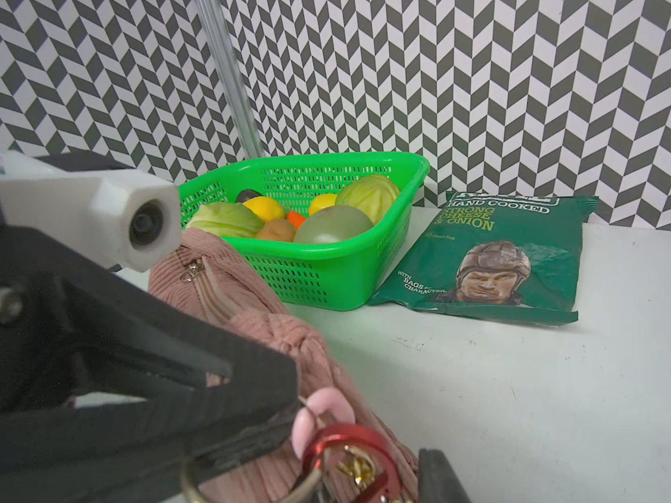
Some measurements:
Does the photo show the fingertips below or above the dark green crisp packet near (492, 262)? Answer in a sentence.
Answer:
The fingertips appear below the dark green crisp packet near (492, 262) in the photo.
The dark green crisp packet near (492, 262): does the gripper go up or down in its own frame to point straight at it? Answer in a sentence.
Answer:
For pointing at the dark green crisp packet near (492, 262), the required vertical shift in the gripper frame is down.
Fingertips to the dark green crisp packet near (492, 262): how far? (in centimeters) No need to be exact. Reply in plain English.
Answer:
Straight-line range from the fingertips to the dark green crisp packet near (492, 262): 28 centimeters.
